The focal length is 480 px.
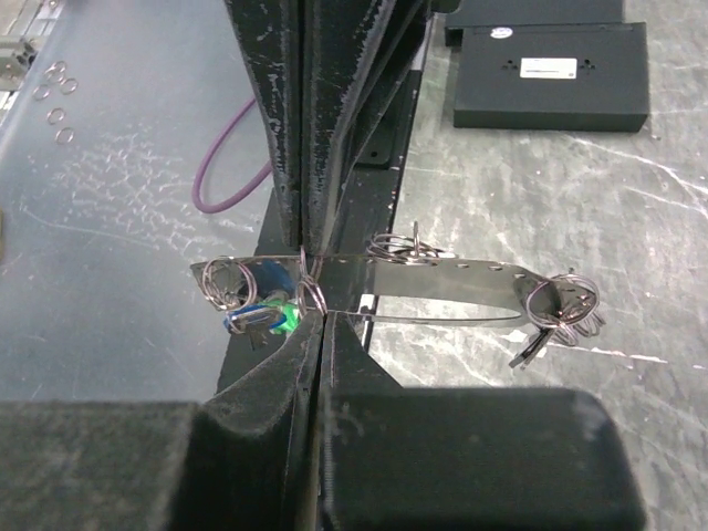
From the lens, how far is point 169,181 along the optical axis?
491 millimetres

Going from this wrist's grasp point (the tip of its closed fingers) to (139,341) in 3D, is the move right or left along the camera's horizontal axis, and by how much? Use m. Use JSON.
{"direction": "left", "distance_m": 0.187}

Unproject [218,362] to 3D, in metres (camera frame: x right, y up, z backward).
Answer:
(-0.116, -0.083, -0.410)

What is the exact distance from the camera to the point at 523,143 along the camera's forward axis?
17.00 inches

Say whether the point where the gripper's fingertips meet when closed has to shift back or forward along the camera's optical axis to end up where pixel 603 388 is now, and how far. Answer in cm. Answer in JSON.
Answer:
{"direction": "forward", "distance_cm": 20.0}

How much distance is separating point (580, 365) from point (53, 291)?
0.48 meters

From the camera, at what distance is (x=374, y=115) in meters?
0.15

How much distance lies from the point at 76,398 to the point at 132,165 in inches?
9.58

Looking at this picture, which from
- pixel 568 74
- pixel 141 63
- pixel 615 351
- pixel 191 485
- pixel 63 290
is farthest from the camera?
pixel 141 63

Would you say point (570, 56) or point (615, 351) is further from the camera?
point (570, 56)

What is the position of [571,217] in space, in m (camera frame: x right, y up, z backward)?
(0.180, 0.040, -0.399)

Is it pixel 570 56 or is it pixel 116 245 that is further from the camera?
pixel 116 245

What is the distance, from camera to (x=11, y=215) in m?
0.52

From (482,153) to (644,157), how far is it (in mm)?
132

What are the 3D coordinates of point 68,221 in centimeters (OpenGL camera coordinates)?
(-30.3, 4.6, -50.1)

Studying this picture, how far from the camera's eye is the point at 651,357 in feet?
1.15

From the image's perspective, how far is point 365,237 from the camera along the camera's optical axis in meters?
0.43

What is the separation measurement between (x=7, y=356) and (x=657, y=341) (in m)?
0.57

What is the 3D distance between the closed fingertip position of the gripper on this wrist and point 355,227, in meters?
0.29

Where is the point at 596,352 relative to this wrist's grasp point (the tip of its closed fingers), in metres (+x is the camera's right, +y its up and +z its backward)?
(0.189, -0.047, -0.210)

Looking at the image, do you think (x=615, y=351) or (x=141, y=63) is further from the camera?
(x=141, y=63)

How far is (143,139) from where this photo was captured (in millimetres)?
520

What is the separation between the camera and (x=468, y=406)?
1.32 inches

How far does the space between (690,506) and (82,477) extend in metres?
0.40

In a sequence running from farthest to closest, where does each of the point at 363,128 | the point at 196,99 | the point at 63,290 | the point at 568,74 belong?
the point at 196,99 → the point at 63,290 → the point at 568,74 → the point at 363,128

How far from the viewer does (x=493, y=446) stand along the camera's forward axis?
0.104 ft

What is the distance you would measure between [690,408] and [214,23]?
0.60 metres
